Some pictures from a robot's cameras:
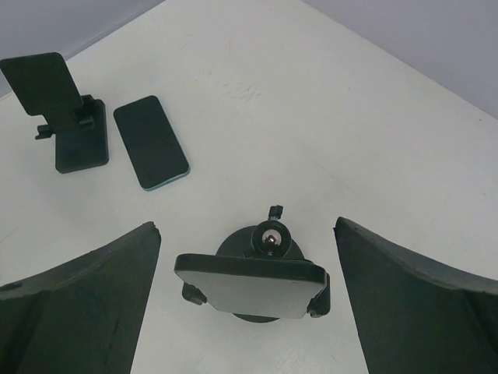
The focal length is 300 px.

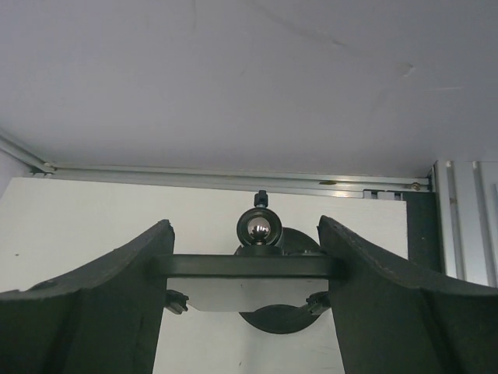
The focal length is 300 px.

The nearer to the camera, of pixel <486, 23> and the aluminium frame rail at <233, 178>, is pixel <486, 23>.
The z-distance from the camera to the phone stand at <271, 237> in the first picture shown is 20.8 centimetres.
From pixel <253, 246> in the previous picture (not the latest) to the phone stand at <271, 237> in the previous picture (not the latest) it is 1.6 centimetres.
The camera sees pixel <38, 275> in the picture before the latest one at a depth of 8.5 centimetres.
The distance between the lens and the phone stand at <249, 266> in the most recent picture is 10.4 centimetres.
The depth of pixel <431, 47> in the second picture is 25.1 centimetres.
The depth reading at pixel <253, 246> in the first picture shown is 21.5 centimetres.
